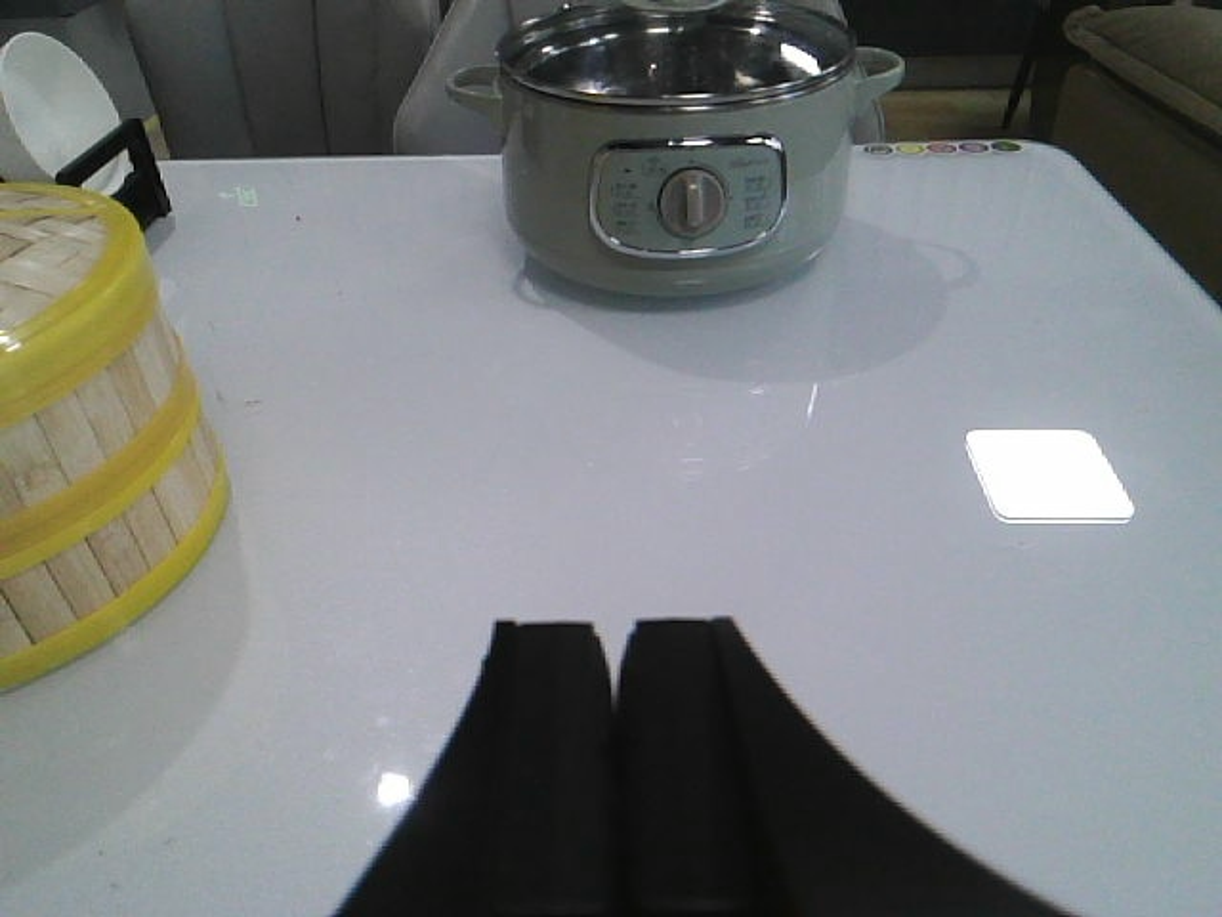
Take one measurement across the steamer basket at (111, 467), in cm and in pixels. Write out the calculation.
Real size ≈ 19.9 cm
Edge pixels: (113, 203), (113, 633)
Apparent size = 633 - 203 = 430 px
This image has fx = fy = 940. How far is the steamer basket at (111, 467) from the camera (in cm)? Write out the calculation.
Distance from the camera = focal length * real size / apparent size = 940 * 19.9 / 430 = 43.5 cm
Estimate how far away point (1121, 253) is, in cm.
67.9
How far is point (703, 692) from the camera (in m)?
0.101
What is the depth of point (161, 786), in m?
0.359
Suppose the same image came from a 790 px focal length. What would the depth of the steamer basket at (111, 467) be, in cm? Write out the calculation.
Distance from the camera = focal length * real size / apparent size = 790 * 19.9 / 430 = 36.6 cm
